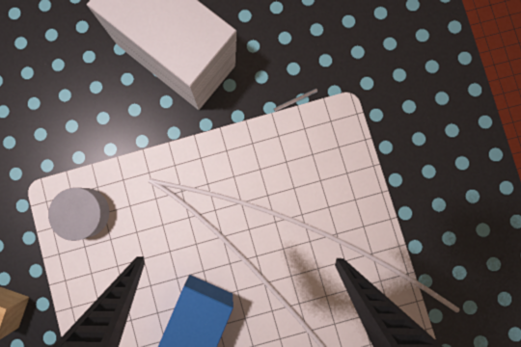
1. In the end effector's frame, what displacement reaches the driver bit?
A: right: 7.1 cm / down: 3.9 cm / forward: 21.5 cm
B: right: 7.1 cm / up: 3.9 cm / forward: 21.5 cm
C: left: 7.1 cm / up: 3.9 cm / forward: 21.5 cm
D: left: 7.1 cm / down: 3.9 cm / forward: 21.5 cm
B
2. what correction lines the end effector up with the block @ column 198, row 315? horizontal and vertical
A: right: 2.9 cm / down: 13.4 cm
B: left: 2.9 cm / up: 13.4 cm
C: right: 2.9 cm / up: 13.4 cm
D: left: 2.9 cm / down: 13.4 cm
D
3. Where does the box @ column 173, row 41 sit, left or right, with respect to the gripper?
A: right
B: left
B
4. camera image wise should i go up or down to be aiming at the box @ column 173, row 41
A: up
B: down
A
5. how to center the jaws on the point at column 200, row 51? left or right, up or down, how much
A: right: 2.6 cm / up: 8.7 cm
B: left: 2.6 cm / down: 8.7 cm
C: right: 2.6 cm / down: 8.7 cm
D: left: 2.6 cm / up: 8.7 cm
D
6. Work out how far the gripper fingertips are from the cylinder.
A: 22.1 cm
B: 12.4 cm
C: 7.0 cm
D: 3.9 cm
A
